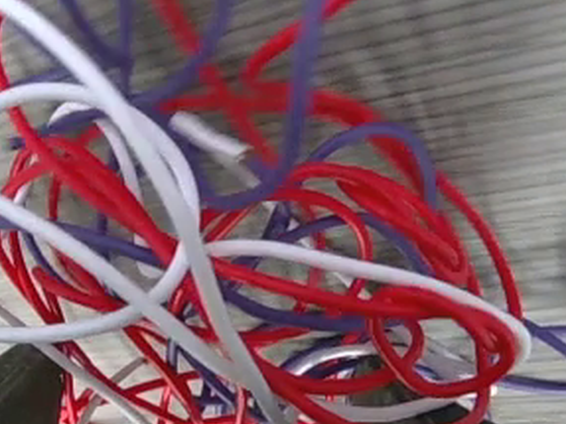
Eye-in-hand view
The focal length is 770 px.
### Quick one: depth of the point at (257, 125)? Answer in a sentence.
Along the camera's viewing axis, the point at (257, 125) is 12.4 cm out.

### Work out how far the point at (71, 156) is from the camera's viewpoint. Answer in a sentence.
The point at (71, 156) has a depth from the camera of 11.4 cm.

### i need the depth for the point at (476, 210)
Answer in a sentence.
Seen from the camera, the point at (476, 210) lies at a depth of 13.0 cm.

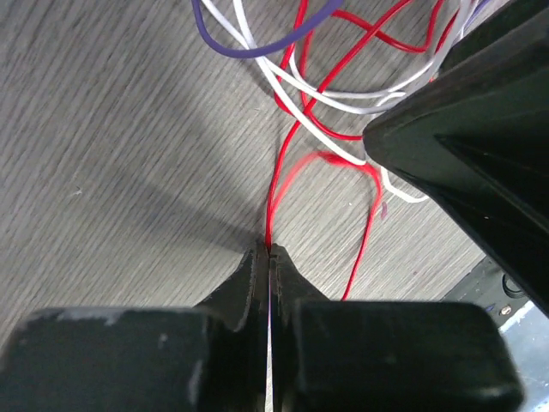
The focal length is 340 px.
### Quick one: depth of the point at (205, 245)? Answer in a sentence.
Along the camera's viewing axis, the point at (205, 245) is 14.1 cm out.

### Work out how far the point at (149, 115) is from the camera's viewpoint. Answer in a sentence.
The point at (149, 115) has a depth from the camera of 10.7 cm.

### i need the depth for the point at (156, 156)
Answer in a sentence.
Seen from the camera, the point at (156, 156) lies at a depth of 11.4 cm.

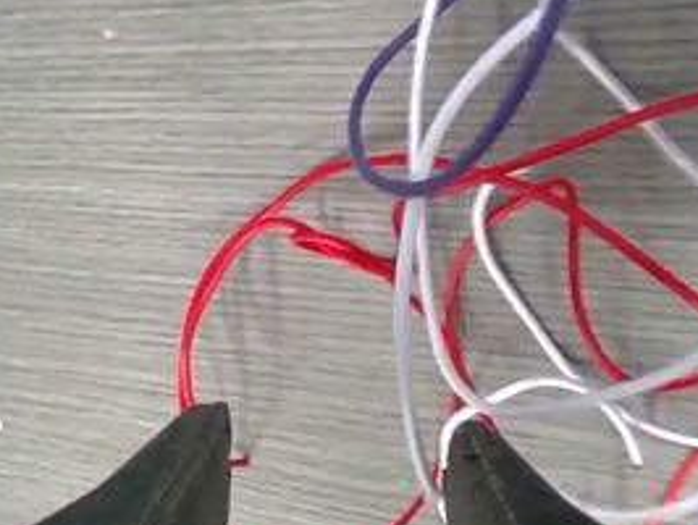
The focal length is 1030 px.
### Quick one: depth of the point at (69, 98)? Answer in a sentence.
Along the camera's viewing axis, the point at (69, 98) is 21.2 cm out.

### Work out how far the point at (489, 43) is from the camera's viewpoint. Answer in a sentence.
The point at (489, 43) has a depth from the camera of 17.1 cm.

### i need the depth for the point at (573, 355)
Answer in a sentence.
Seen from the camera, the point at (573, 355) lies at a depth of 19.2 cm.

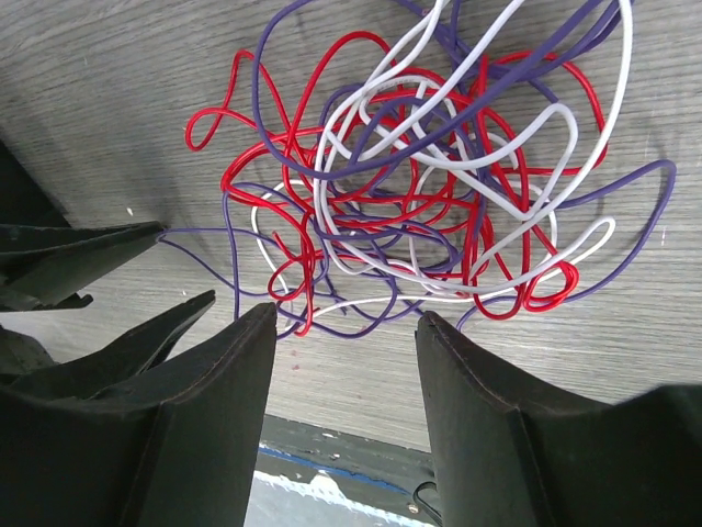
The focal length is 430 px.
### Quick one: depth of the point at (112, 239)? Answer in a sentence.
Along the camera's viewing axis, the point at (112, 239) is 20.4 cm out.

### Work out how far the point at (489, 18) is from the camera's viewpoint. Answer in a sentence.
The point at (489, 18) has a depth from the camera of 12.3 cm.

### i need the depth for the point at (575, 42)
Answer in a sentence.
Seen from the camera, the point at (575, 42) lies at a depth of 11.9 cm.

